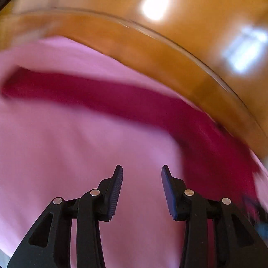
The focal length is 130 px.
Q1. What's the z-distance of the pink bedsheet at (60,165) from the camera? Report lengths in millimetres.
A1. 134 millimetres

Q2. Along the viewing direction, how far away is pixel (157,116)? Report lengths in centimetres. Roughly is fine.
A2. 28 centimetres

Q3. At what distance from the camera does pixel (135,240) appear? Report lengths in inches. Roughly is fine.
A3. 5 inches

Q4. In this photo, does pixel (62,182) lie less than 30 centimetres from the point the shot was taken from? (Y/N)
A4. Y

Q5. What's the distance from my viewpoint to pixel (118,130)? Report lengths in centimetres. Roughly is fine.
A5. 21 centimetres

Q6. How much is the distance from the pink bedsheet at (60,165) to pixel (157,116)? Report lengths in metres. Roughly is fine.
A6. 0.22 metres

